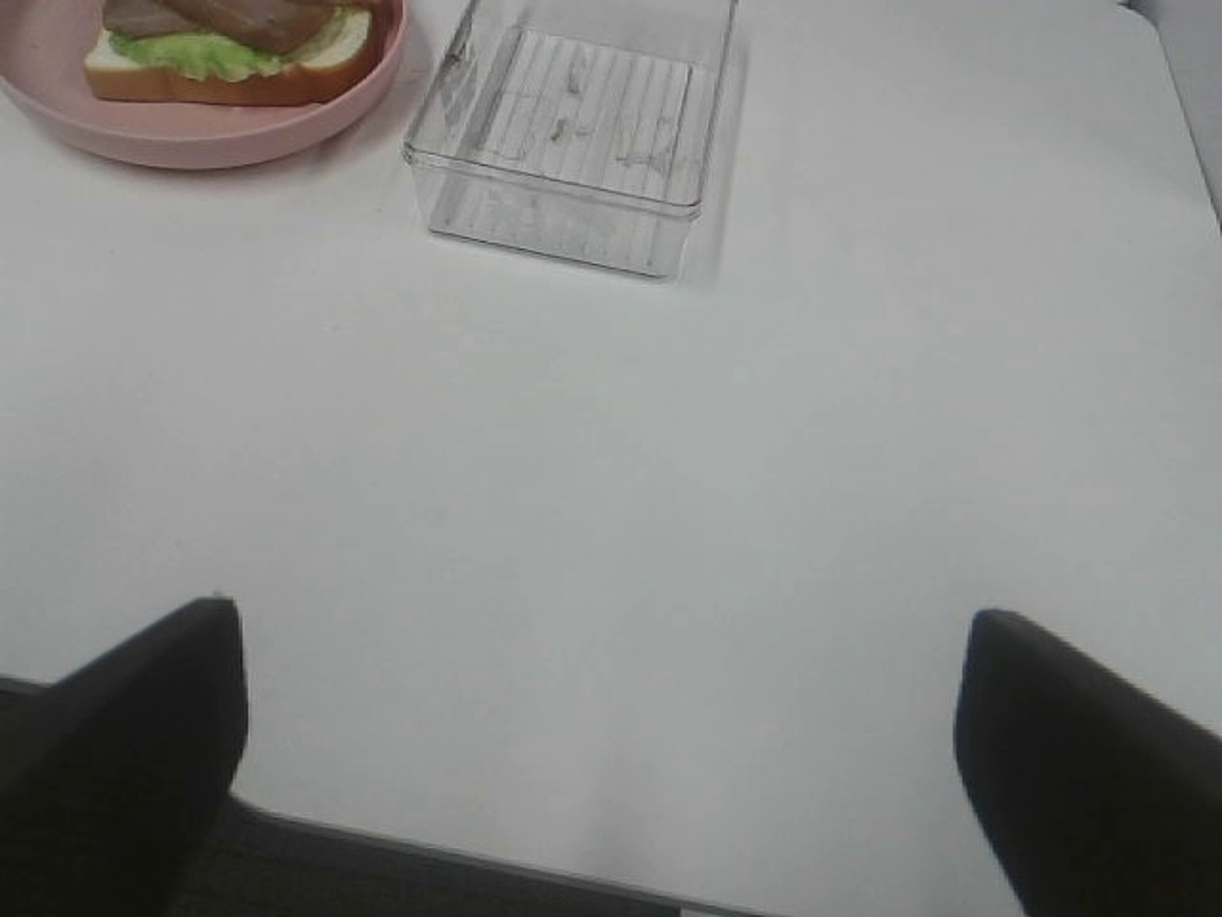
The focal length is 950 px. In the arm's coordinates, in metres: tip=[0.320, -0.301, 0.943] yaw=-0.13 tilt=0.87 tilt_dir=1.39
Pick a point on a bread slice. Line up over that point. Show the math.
Bread slice: pixel (333, 67)
Spot straight below the gripper: (555, 842)
Offset right in the picture ≈ -0.117 m
Offset up in the picture ≈ 0.350 m
Picture right, in the arm's axes = (cos(yaw), sin(yaw)) = (cos(-0.13), sin(-0.13)) = (0.992, -0.130)
Picture up, in the arm's axes = (-sin(yaw), cos(yaw)) = (0.130, 0.992)
Move = offset right × picture right + offset up × picture up = -0.117 × (0.992, -0.130) + 0.350 × (0.130, 0.992) = (-0.071, 0.362) m
New position = tip + move = (0.320, -0.301) + (-0.071, 0.362) = (0.249, 0.061) m
Distance to move = √((-0.071)² + 0.362²) = 0.369 m
Already lined up (within 0.02 m)? 0.369 ≥ 0.02, so no
